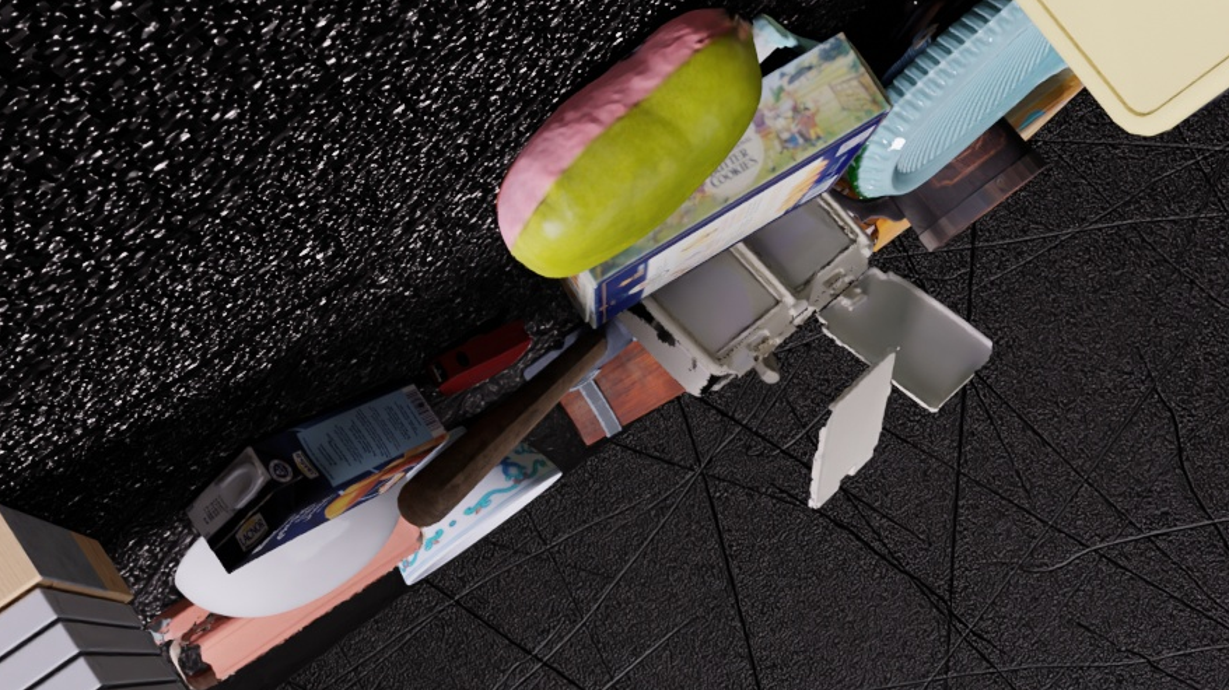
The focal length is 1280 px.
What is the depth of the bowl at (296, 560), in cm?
74.8
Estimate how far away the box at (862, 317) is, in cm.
68.5
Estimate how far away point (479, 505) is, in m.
0.943
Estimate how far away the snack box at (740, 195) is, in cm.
59.1
